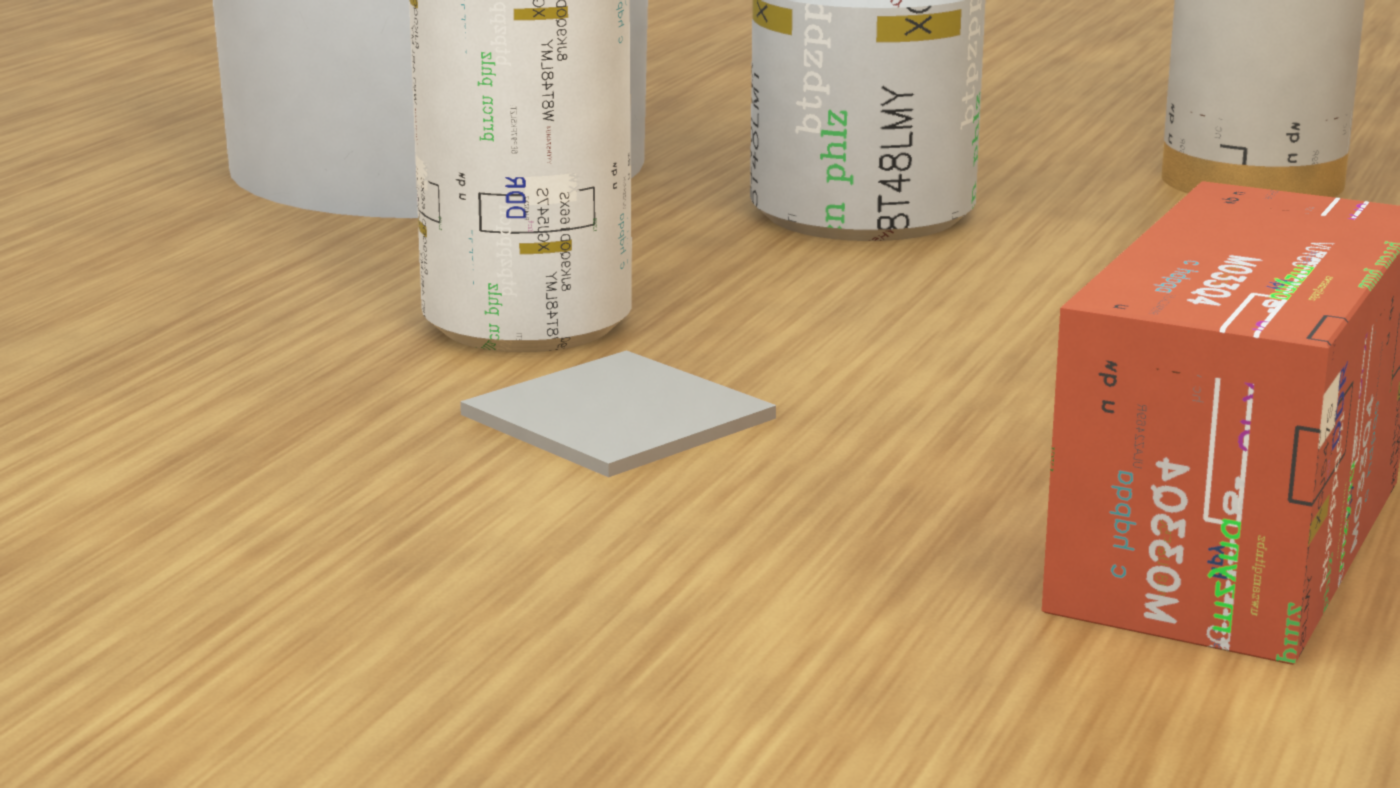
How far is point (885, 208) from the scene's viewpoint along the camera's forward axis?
2.662 feet

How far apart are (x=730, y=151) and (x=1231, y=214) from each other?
0.382 metres

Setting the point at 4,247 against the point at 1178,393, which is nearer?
the point at 1178,393

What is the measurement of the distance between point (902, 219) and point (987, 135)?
16.6cm

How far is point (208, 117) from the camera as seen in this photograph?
989mm

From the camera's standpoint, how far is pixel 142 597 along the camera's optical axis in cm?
54.6

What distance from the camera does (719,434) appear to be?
64.2 centimetres

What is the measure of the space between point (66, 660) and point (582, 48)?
0.826 ft

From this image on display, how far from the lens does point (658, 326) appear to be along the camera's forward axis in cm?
73.3

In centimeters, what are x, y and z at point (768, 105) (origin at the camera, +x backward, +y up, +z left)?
(-81.9, 10.3, -2.4)

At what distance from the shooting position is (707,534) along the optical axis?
58.2 cm

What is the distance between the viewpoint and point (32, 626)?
532mm

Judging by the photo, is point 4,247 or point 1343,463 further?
point 4,247

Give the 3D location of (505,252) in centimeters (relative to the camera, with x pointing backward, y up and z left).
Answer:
(-69.2, 4.2, 5.8)

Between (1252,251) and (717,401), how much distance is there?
170mm

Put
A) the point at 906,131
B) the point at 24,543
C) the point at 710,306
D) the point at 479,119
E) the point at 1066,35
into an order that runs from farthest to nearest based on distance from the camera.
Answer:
the point at 1066,35, the point at 906,131, the point at 710,306, the point at 479,119, the point at 24,543

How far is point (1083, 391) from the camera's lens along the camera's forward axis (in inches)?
20.35

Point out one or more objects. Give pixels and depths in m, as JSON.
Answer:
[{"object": "box", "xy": [1226, 420], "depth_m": 0.504}]
